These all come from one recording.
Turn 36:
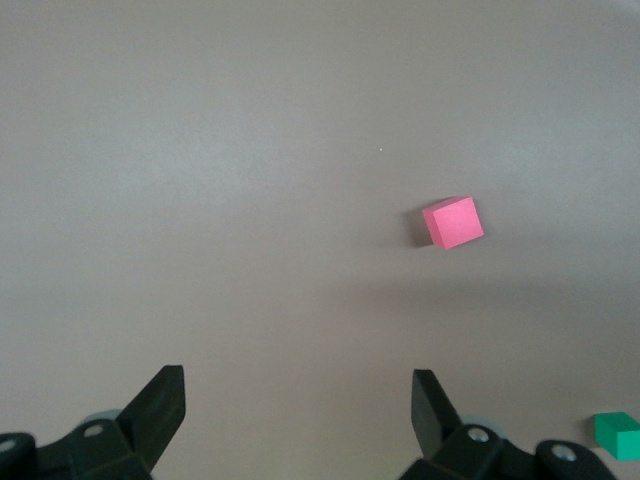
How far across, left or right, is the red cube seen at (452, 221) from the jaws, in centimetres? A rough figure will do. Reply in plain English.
It comes to 20 centimeters right.

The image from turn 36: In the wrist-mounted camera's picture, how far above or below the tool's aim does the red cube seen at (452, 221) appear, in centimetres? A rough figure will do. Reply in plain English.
I'd say 6 centimeters up.

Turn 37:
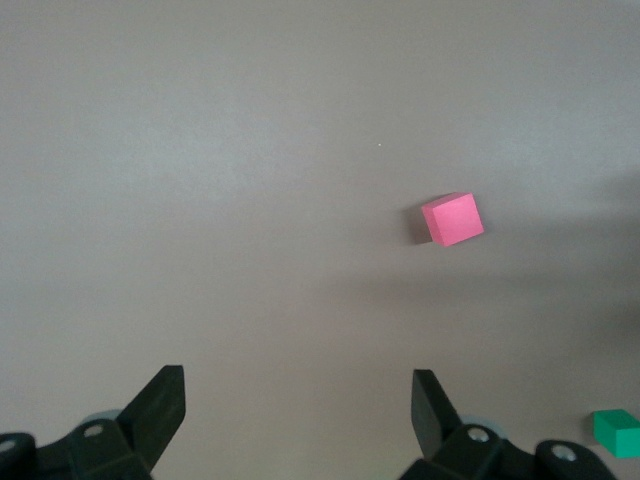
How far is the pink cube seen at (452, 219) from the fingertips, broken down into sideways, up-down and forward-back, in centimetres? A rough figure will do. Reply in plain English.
The fingertips need to go 19 centimeters right, 6 centimeters up and 39 centimeters forward.

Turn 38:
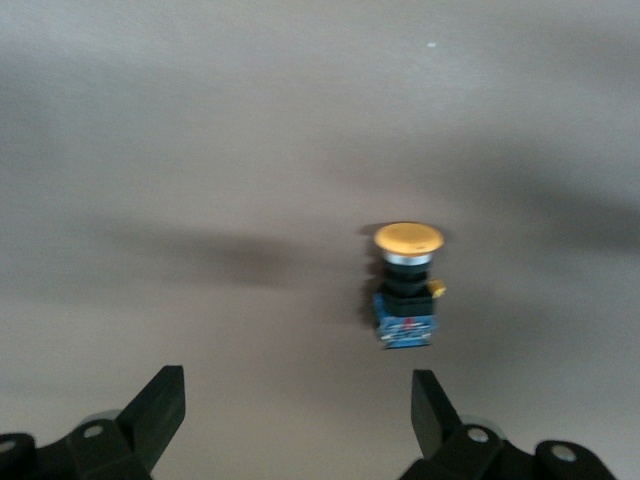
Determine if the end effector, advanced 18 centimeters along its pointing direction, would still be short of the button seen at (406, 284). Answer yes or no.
no

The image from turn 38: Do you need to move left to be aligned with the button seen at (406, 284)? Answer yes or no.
no

